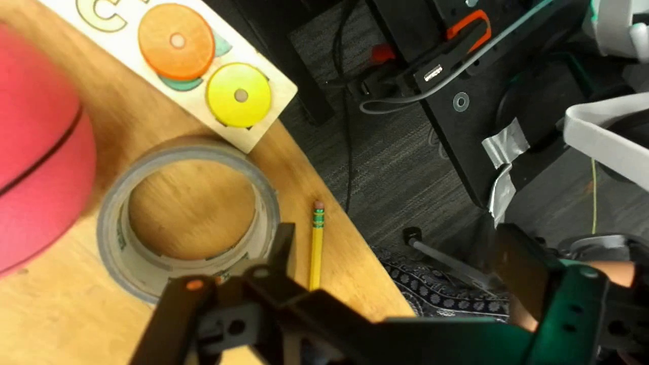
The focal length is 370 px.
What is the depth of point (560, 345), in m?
0.08
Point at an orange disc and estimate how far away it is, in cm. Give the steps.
Pixel: (174, 32)
Edge pixels: (139, 42), (214, 42)
Apparent size = 214 - 139 = 75 px
Real size ≈ 3.6 cm
Distance from the camera = focal length · real size / apparent size = 370 · 3.6 / 75 = 17.8 cm
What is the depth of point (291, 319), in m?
0.09
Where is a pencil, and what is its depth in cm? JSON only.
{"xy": [318, 206], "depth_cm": 26.4}
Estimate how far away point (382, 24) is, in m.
0.34
